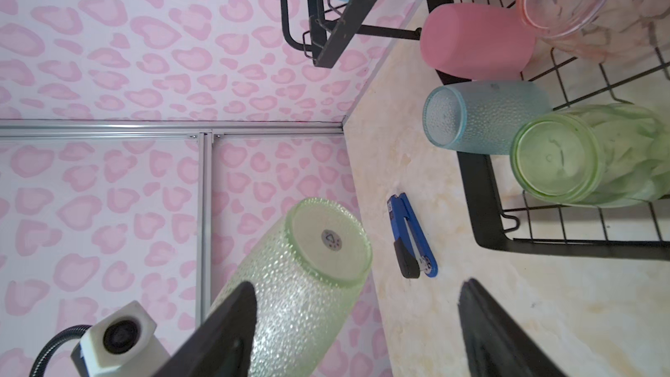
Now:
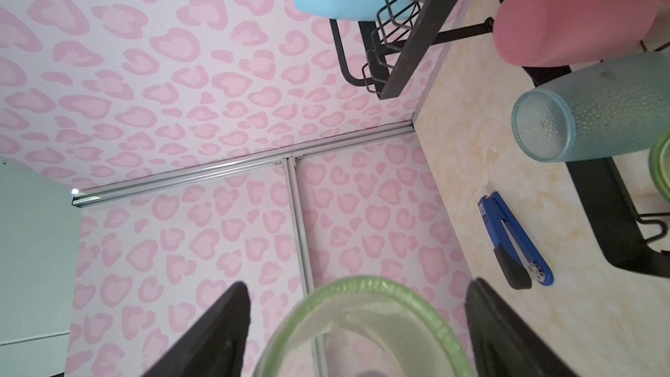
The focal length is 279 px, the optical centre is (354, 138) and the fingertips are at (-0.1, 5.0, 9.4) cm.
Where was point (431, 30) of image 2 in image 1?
out of view
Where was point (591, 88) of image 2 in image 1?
[482, 93]
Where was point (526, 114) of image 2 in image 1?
[434, 107]
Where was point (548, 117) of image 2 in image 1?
[449, 109]
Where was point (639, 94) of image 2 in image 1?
[513, 105]
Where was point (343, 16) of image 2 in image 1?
out of view
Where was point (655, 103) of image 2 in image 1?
[521, 114]
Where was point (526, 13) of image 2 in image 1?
[447, 25]
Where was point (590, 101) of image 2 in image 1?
[479, 101]
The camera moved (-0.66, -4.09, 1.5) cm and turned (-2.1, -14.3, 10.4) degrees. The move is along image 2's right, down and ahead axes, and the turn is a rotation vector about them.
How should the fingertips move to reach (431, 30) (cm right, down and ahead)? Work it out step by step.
Same point in image 1: out of view, so can't triangulate
Estimated depth ≈ 17.0 cm
Right of the camera ≈ 4.7 cm
Down from the camera ≈ -6.2 cm
From the fingertips = (right, down, depth) - fingertips = (4.7, -6.2, 17.0) - (-0.1, 5.0, 9.4) = (4.8, -11.2, 7.6) cm
Between the fingers? no
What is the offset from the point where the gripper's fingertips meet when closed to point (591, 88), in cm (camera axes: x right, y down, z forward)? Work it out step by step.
Same point in image 1: (482, 93)
Lens distortion: small
With the camera's turn undone = (482, 93) rotated by (2.1, 14.3, -10.4) degrees = (567, 41)
Shift in y = 41 - 88 = -47 px
Pixels from centre = 41 - 138 = -97 px
Depth = (focal length · move down - pixels from centre · move ahead) / shift = (279 · (-4.09) - (-97) · 1.5) / (-47) = (-1141.11 - (-145.5)) / (-47) = -995.61 / (-47) = 21.2 cm
Right of the camera ≈ 18.1 cm
Down from the camera ≈ -3.6 cm
From the fingertips = (right, down, depth) - fingertips = (18.1, -3.6, 21.2) - (-0.1, 5.0, 9.4) = (18.2, -8.6, 11.8) cm
Between the fingers? no
